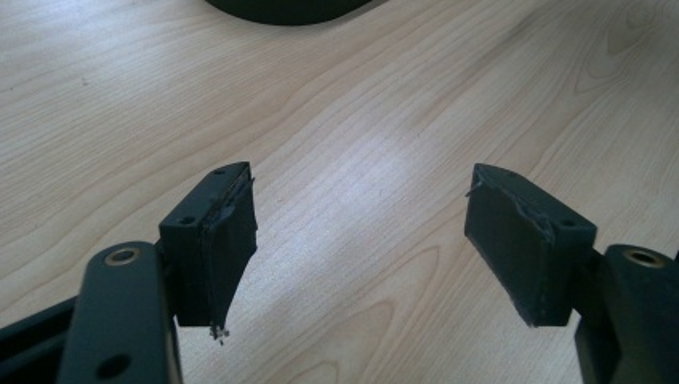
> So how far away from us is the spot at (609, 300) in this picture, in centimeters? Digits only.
6.2
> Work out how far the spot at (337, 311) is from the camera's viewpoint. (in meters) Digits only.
0.157
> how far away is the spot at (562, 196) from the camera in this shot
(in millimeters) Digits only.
207
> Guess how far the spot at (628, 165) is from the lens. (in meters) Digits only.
0.227
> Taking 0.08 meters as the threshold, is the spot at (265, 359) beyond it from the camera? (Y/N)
Y
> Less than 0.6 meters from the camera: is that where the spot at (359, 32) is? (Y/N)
Y
